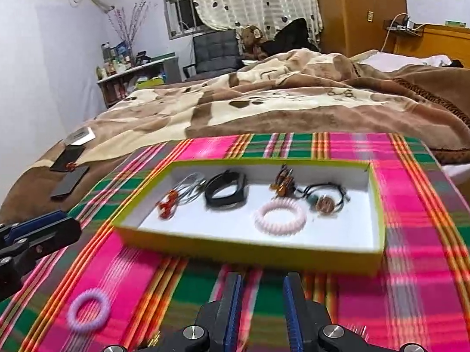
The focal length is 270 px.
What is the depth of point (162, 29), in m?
2.116
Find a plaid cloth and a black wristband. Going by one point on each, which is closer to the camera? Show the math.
Plaid cloth: at (438, 292), depth: about 18.6 cm
Black wristband: at (227, 177), depth: about 35.8 cm
Compare the depths: 18.6 < 35.8
Answer: plaid cloth
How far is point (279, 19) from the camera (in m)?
2.136
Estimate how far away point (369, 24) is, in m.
1.496
